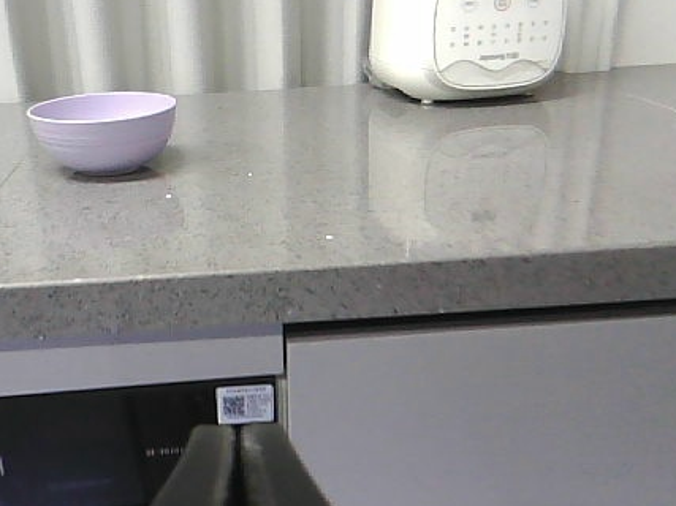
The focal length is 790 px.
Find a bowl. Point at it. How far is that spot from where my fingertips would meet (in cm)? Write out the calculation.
Where the fingertips would meet: at (241, 481), depth ≈ 12.0 cm
Bowl: at (102, 133), depth ≈ 65.7 cm
Ahead = object depth - fingertip depth = 65.7 - 12.0 = 53.7 cm
Right of the fingertips ≈ -11.5 cm
Down from the fingertips ≈ -15.8 cm
Straight-line distance = sqrt(ahead^2 + right^2 + down^2) = sqrt(53.7^2 + (-11.5)^2 + (-15.8)^2) = 57.1 cm
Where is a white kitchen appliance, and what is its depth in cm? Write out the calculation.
Position in the image: (467, 15)
Edge pixels: (372, 17), (564, 17)
Size in the image = 564 - 372 = 192 px
True size ≈ 21.7 cm
Distance = focal length * true size / size in the image = 790 * 21.7 / 192 = 89.3 cm
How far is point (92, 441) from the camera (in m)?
0.55
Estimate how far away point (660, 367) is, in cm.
55.2
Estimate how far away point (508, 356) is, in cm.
54.1
